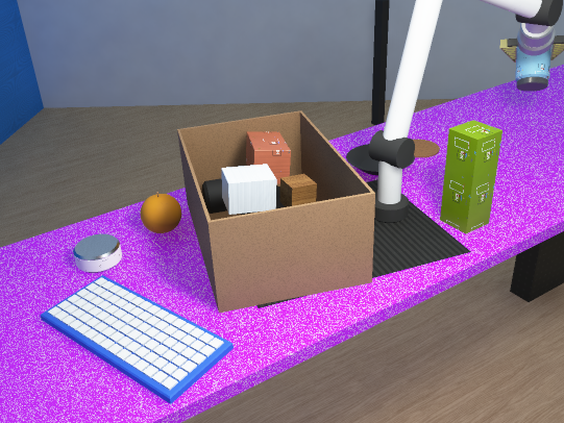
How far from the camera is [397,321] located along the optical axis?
2.314 meters

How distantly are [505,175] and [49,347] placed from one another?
0.976m

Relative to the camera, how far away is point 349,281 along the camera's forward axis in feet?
3.277

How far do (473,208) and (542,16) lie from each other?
1.271 feet

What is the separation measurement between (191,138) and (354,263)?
439 millimetres

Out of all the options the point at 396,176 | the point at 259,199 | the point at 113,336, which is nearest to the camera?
the point at 113,336

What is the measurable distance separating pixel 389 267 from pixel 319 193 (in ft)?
0.761

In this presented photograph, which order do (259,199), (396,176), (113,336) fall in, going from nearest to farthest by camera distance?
1. (113,336)
2. (259,199)
3. (396,176)

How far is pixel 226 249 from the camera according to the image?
2.964 feet

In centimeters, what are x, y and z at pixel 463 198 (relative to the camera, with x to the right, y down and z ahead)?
(32.5, -2.4, 110.4)

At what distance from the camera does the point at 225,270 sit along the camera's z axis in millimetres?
921

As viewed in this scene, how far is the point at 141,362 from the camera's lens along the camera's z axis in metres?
0.844

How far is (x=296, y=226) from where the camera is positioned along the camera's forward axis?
3.010ft

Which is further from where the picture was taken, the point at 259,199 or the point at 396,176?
the point at 396,176

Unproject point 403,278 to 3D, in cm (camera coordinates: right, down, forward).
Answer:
(20.2, 11.2, 102.0)

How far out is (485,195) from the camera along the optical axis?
43.77 inches

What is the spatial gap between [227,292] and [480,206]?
49.6 centimetres

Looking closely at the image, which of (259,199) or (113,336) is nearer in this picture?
(113,336)

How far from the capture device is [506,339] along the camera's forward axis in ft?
7.268

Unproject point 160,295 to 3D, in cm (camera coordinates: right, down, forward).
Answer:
(-20.6, 14.2, 100.2)

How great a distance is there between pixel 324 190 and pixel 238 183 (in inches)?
10.20

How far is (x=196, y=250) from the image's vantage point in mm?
1116
